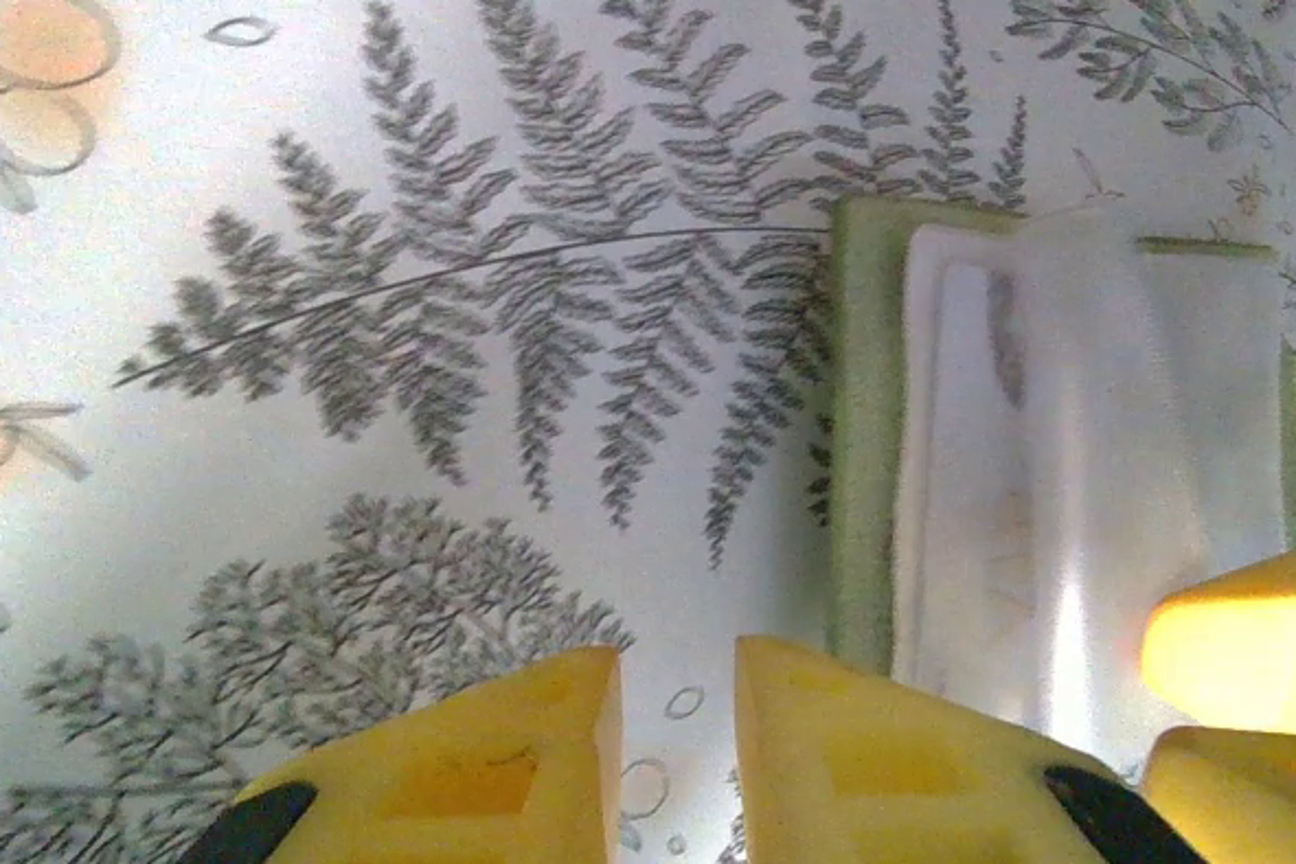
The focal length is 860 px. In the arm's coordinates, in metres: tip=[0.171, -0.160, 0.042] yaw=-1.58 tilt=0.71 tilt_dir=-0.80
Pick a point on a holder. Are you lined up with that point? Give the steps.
Holder: pixel (867, 435)
Spot straight below the gripper: (564, 621)
Error right in the image ≈ 0.048 m
Error up in the image ≈ 0.024 m
Image right, in the arm's axes = (cos(yaw), sin(yaw)) = (cos(-1.58), sin(-1.58)) = (-0.009, -1.000)
Image up, in the arm's axes = (-sin(yaw), cos(yaw)) = (1.000, -0.009)
Move = error right * image right + error up * image up = 0.048 * (-0.009, -1.000) + 0.024 * (1.000, -0.009) = (0.024, -0.048) m
Goal = tip + move = (0.171, -0.160) + (0.024, -0.048) = (0.195, -0.208) m
Distance to move = sqrt(0.024^2 + (-0.048)^2) = 0.054 m
Lined up (within 0.02 m)? 0.054 >= 0.02, so no
